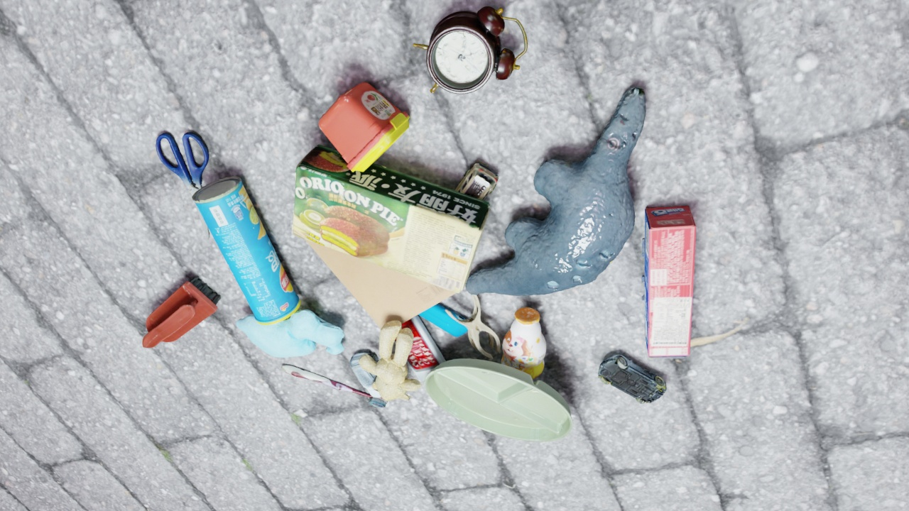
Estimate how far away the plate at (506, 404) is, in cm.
97.8
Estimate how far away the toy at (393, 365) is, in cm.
97.8
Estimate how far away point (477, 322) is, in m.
0.923
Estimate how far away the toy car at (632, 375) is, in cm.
95.3
